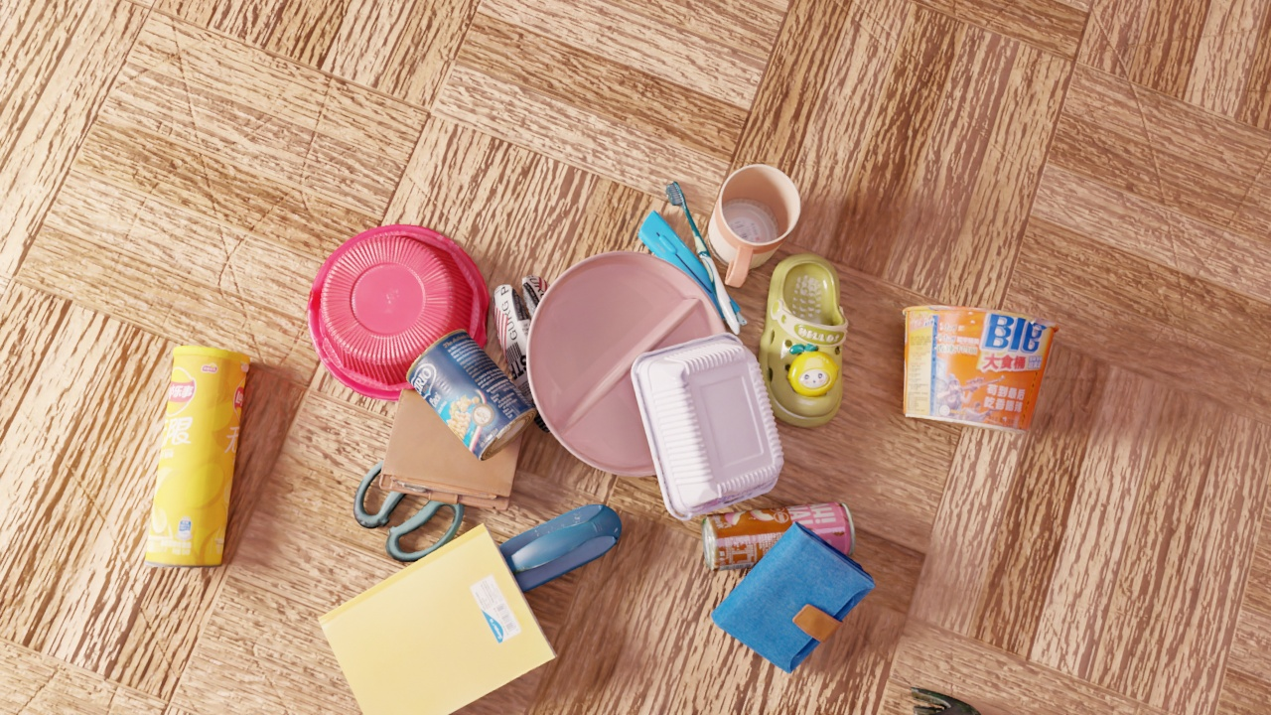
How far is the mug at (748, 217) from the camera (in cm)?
95.1
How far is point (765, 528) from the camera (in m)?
0.894
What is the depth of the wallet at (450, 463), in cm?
91.9
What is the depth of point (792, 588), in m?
0.876
